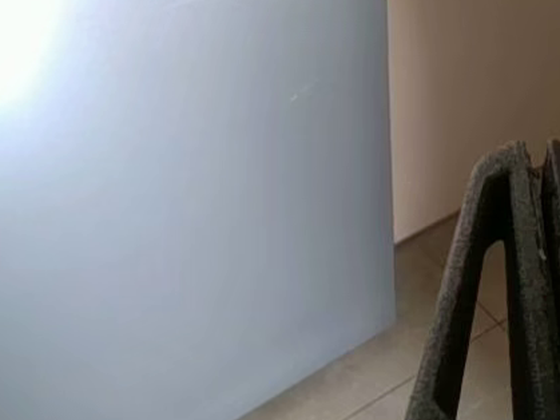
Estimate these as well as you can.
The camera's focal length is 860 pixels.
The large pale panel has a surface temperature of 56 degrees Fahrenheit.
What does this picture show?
It shows a large plain pale panel close to the camera, with a tiled floor, a beige wall and part of a dark gripper on the right.

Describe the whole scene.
A large, smooth, pale blue-grey panel fills most of the view, with a bright glare in its upper left corner. To its right are a beige wall and a tiled floor. A dark gripper finger with an open frame reaches up from the lower right.

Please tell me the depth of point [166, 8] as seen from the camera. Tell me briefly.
Roughly 31.2 inches from the viewpoint.

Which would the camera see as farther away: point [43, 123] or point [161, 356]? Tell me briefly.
That's point [161, 356].

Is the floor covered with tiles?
Yes, it is tiled.

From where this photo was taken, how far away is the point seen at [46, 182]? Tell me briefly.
The point seen at [46, 182] sits about 33.0 inches away.

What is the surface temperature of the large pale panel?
56 degrees Fahrenheit

